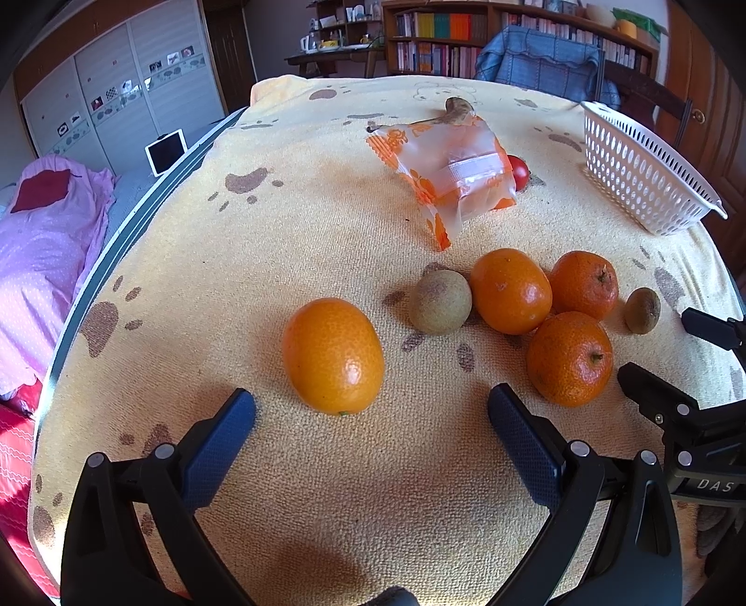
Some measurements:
open gripper how much for the large orange at (332, 354)? -> Approximately 3.5 cm
Which would the camera see as farther away: the red tomato or the large orange at (332, 354)? -> The red tomato
